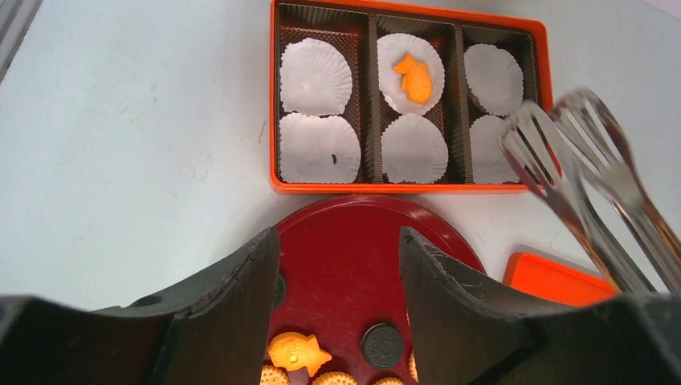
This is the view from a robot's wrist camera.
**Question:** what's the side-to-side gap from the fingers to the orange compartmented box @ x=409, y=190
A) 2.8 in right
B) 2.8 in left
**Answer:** A

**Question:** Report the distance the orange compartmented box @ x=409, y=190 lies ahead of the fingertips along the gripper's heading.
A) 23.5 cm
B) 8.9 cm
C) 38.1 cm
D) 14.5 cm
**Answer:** D

